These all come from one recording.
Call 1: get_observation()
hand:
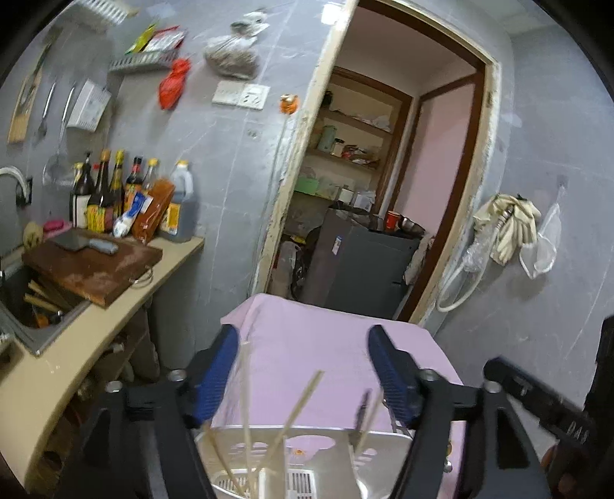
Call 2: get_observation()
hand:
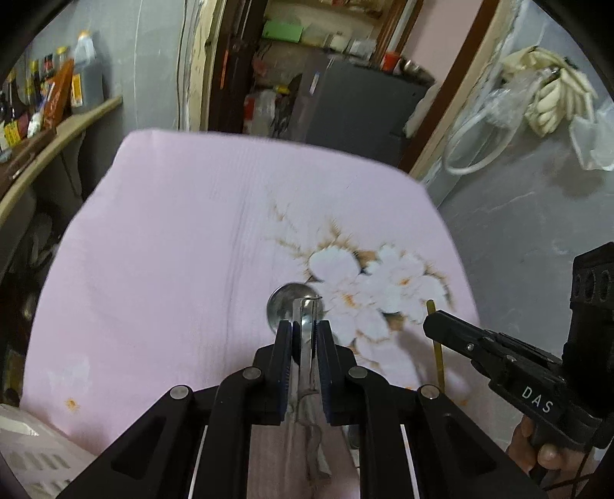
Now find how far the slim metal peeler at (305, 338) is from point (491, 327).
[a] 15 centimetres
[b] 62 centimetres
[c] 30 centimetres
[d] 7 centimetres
b

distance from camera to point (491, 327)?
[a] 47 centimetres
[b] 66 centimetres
a

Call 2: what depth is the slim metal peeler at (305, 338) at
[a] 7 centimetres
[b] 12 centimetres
b

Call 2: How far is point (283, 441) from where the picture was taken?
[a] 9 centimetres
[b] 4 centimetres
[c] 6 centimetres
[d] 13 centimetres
d

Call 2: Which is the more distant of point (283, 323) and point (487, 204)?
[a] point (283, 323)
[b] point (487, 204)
b

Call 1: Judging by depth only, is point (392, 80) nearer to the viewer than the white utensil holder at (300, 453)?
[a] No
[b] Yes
a

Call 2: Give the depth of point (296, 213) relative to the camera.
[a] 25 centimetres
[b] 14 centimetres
a

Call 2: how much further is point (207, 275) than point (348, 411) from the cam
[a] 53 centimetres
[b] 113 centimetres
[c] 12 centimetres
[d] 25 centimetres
c

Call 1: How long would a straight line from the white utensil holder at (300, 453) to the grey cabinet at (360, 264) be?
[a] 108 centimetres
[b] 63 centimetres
a

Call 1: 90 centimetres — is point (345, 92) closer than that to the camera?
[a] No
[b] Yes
a

